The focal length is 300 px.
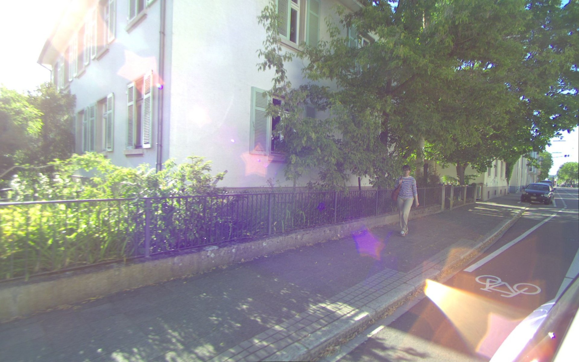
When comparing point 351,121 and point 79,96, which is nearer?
point 351,121

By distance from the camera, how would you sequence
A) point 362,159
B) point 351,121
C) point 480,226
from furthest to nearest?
1. point 480,226
2. point 362,159
3. point 351,121

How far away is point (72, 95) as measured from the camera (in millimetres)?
13114

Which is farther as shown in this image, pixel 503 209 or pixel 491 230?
pixel 503 209

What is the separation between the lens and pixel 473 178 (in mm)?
22313

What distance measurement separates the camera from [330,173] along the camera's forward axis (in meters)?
7.01

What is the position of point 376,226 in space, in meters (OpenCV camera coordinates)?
(2.45, 1.28, 8.10)

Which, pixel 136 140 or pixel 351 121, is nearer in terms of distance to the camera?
pixel 351 121

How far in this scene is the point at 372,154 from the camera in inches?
312

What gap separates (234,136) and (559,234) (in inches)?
370

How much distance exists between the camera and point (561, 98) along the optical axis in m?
13.3

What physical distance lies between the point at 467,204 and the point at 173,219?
16.5 metres

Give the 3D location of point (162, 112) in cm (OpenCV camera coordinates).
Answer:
(-274, -139, 665)

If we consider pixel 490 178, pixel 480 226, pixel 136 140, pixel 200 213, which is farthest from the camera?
pixel 490 178

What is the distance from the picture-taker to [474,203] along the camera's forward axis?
1654 cm

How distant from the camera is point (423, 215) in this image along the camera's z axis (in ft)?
35.7

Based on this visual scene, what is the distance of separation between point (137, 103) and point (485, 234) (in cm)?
1007

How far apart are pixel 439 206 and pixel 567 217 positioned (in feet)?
16.5

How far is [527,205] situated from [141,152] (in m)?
21.5

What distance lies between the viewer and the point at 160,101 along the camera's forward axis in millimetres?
6629

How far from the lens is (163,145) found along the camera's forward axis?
6.71 meters

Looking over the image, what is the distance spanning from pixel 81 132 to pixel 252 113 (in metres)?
9.39

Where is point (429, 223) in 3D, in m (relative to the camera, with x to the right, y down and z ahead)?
(4.48, 1.36, 9.31)
